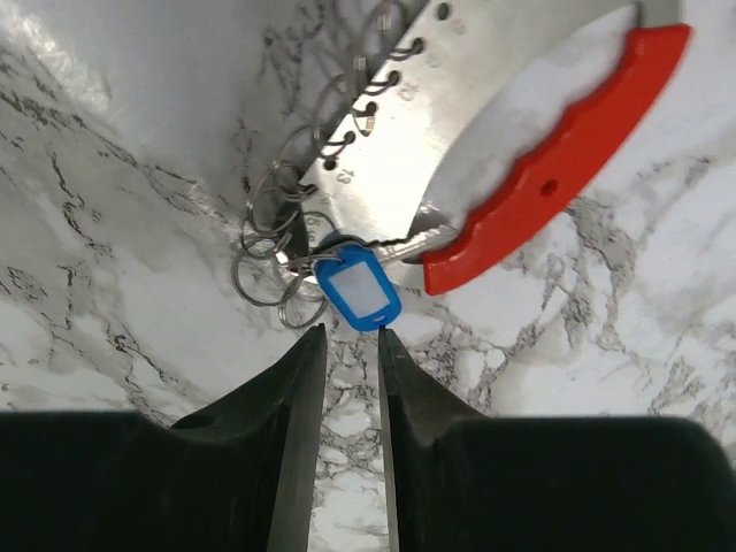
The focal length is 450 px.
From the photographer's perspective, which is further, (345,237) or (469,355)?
(469,355)

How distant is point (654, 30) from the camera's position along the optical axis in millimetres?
131

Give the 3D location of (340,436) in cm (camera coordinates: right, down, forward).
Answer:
(-1.6, 8.3, 24.1)

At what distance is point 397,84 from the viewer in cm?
12.4

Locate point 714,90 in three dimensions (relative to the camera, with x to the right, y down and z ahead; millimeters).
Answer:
(119, -66, 155)

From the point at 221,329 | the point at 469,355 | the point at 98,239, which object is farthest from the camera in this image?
the point at 469,355

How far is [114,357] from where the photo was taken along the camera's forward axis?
0.550ft

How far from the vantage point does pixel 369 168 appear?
0.138 meters

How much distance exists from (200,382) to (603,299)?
0.622 feet

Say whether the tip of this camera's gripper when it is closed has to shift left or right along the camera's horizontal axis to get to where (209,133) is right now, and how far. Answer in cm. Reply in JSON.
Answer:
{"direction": "left", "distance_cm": 3.8}

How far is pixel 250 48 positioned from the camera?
113mm

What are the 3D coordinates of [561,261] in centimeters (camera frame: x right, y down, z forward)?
(8.2, -0.8, 19.3)

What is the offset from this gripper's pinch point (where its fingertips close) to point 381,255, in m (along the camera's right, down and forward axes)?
(0.010, -0.028, 0.013)

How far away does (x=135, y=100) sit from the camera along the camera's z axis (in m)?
0.114

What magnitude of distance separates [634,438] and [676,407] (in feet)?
1.197

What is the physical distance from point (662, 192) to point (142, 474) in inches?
8.09

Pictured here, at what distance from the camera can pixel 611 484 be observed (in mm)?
31

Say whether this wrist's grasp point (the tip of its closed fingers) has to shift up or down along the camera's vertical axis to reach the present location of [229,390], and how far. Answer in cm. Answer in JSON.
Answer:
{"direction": "down", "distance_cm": 2.9}

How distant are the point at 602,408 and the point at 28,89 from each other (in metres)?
0.328

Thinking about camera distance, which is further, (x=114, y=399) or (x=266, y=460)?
(x=114, y=399)

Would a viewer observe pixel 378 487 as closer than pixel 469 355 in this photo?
No

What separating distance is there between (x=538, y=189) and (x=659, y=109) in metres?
0.050

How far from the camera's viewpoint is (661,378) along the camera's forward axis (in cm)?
28.9

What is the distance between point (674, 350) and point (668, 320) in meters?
0.036

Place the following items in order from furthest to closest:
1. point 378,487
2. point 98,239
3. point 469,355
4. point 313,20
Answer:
point 378,487, point 469,355, point 98,239, point 313,20

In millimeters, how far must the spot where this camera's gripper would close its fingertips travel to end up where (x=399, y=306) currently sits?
36

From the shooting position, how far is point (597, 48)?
0.134 m
